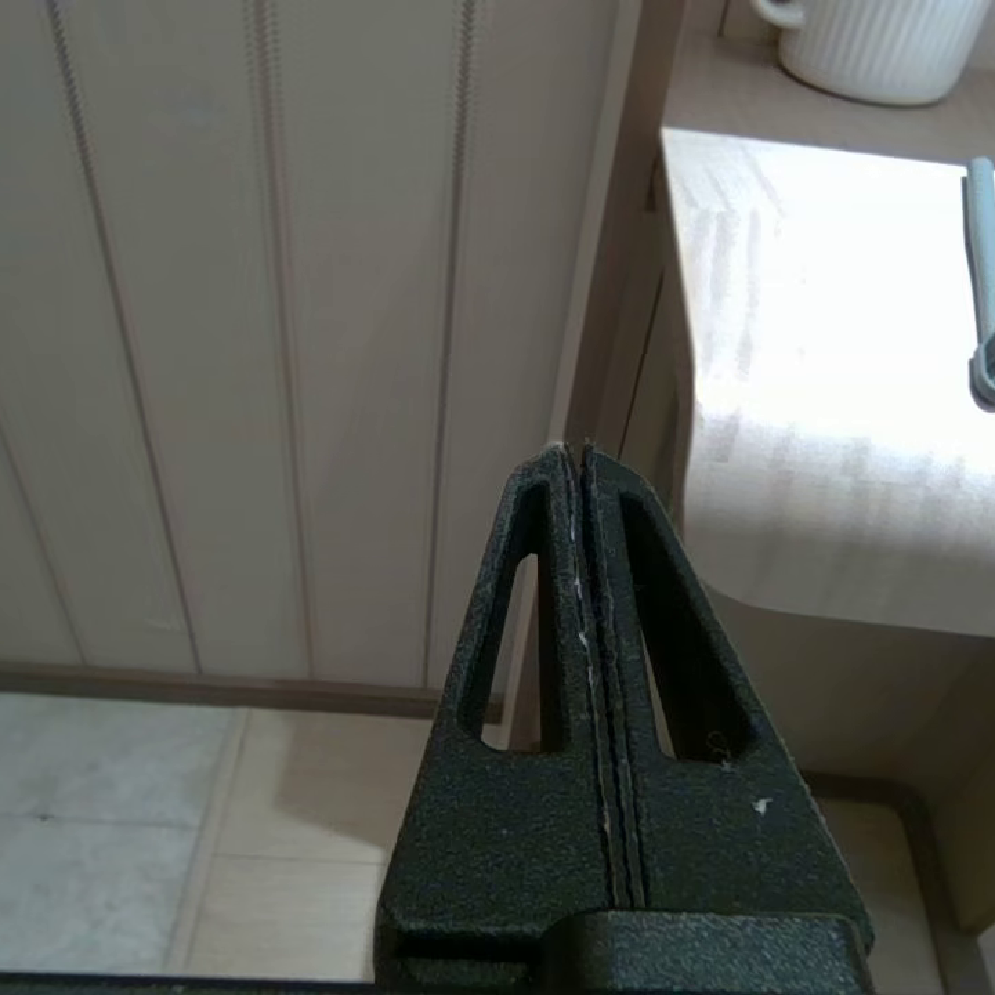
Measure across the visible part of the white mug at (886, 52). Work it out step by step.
Actual span ≈ 8.8 cm
Edge pixels: (778, 52), (969, 52)
Apparent span = 969 − 778 = 191 px
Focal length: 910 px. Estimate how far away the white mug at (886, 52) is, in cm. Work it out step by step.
Distance from the camera = focal length × actual span ÷ apparent span = 910 × 8.8 ÷ 191 = 41.9 cm
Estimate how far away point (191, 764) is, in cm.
103.4
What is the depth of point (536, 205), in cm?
62.9
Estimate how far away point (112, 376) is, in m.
0.749
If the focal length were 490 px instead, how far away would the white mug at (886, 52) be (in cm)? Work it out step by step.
Distance from the camera = focal length × actual span ÷ apparent span = 490 × 8.8 ÷ 191 = 22.6 cm
